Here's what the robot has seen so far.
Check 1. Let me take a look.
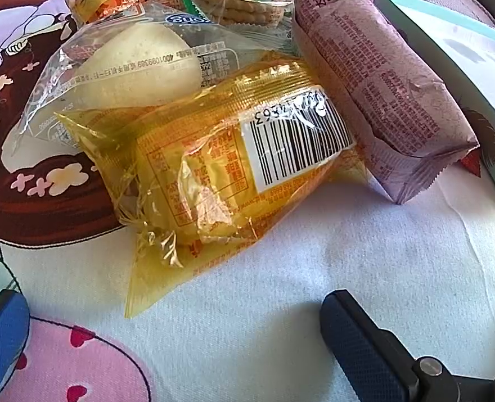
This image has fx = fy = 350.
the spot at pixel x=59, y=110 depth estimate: 11 centimetres
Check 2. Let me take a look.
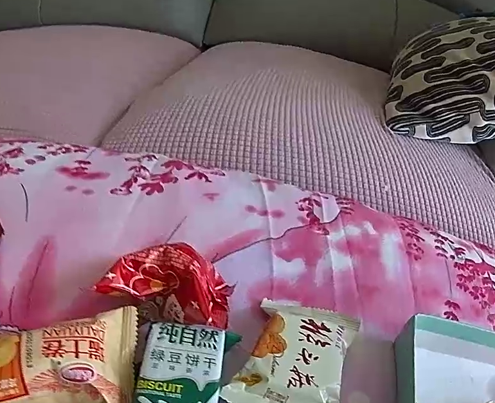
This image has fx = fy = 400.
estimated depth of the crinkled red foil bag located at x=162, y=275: 21 centimetres
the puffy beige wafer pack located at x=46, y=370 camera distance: 16 centimetres
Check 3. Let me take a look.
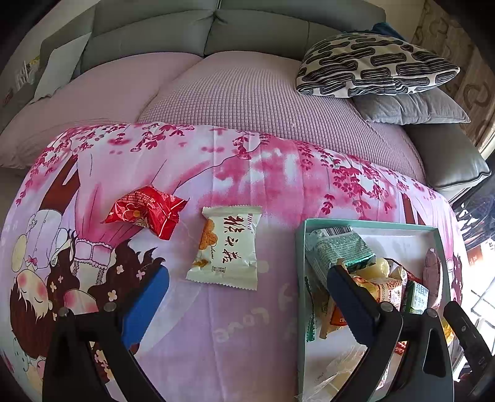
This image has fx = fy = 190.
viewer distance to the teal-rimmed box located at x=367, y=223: 20 centimetres
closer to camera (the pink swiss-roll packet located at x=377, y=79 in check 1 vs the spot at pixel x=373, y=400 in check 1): The spot at pixel x=373, y=400 in check 1
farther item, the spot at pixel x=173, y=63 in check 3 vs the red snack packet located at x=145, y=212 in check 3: The spot at pixel x=173, y=63 in check 3
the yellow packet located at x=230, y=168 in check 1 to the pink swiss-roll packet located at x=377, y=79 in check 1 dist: 6 centimetres
